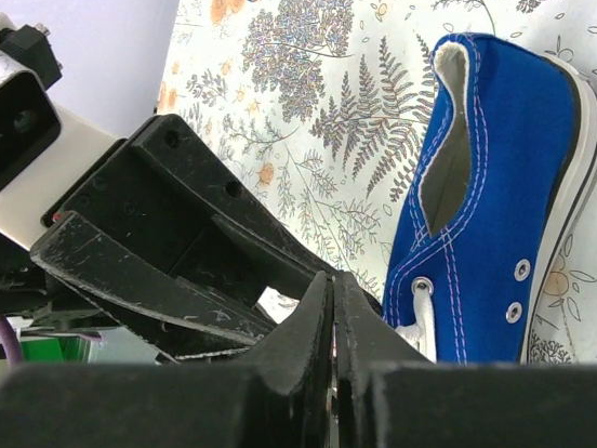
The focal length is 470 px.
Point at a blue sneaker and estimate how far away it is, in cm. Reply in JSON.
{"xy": [509, 157], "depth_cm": 16.9}
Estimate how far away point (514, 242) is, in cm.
18.3
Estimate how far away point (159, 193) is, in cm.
19.7
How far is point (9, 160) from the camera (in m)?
0.169
